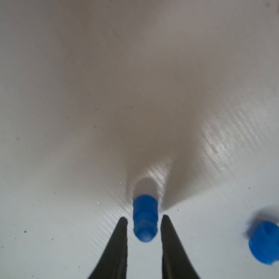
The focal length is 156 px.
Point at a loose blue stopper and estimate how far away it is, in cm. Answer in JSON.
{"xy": [145, 212], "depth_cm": 9.1}
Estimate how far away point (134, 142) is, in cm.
9.2
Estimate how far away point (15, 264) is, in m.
0.15
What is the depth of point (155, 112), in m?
0.08
